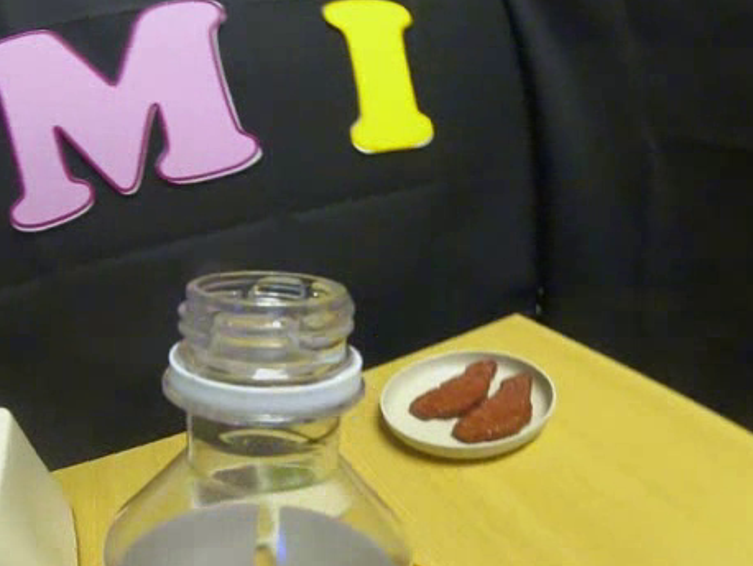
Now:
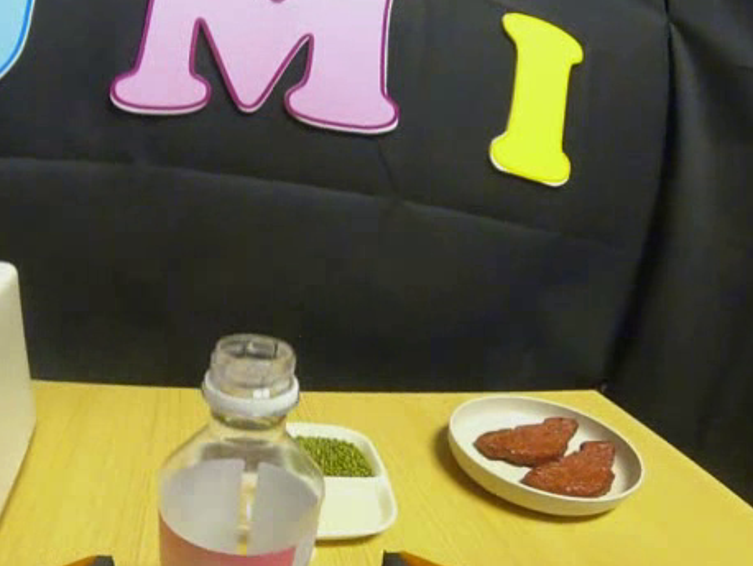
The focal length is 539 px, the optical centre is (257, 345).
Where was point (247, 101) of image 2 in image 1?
[126, 184]
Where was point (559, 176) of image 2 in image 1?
[424, 136]
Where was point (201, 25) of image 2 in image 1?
[59, 132]
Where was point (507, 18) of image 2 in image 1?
[327, 10]
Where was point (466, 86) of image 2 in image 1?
[309, 90]
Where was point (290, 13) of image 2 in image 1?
[130, 91]
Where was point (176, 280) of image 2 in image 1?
[132, 349]
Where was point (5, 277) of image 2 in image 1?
[4, 419]
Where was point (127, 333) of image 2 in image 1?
[113, 402]
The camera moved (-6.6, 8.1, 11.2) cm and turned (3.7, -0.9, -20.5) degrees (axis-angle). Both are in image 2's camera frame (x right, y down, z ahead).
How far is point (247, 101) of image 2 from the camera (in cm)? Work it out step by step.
In image 1: (126, 184)
Lens distortion: too large to triangulate
Depth ≈ 56.6 cm
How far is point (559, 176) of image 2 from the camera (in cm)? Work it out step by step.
In image 1: (424, 136)
Lens distortion: too large to triangulate
Depth ≈ 70.3 cm
